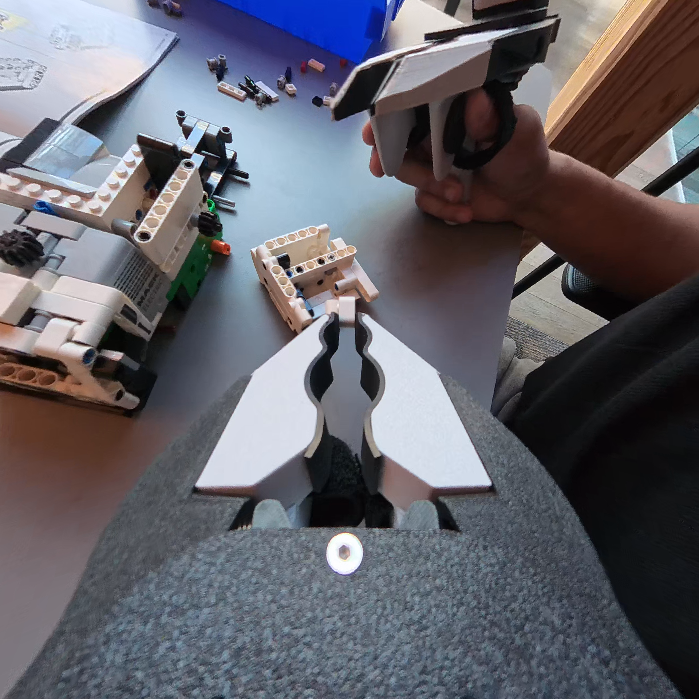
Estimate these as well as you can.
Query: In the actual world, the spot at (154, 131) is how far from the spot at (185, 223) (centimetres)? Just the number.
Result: 15
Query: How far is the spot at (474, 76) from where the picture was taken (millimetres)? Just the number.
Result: 137
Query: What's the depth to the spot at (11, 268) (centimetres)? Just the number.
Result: 11
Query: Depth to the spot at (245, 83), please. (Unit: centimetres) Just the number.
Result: 27
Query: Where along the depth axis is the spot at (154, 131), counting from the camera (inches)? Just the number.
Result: 9
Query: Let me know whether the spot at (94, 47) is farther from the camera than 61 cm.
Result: No
